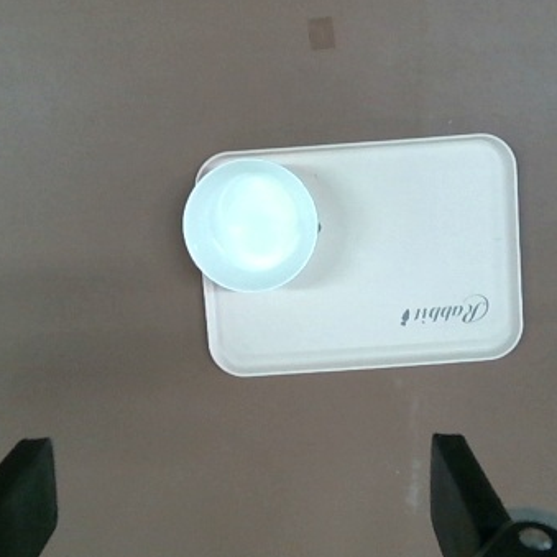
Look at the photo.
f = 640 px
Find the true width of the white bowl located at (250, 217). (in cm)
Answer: about 12 cm
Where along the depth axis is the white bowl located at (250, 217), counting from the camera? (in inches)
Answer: about 24 in
